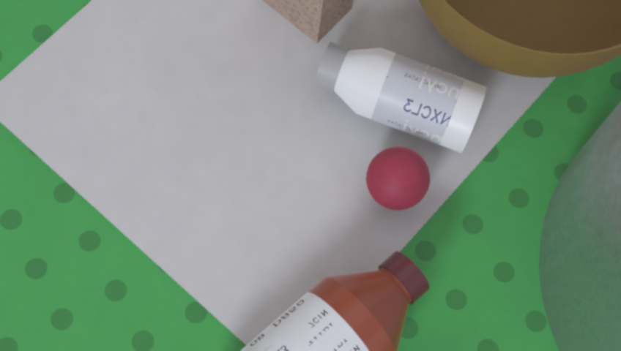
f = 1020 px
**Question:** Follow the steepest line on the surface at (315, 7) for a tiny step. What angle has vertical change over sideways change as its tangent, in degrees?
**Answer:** 90

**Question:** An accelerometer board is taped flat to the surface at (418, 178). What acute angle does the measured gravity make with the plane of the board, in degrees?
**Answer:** 53

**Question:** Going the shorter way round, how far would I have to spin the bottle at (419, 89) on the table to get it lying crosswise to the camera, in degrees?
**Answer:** 21

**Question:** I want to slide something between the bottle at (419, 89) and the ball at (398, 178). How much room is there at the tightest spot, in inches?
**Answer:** 0.5

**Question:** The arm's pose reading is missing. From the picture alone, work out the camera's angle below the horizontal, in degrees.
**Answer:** 70

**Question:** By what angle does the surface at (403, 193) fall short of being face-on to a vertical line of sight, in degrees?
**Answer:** 47

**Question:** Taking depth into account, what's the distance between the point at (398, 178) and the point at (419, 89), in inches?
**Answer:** 2.3

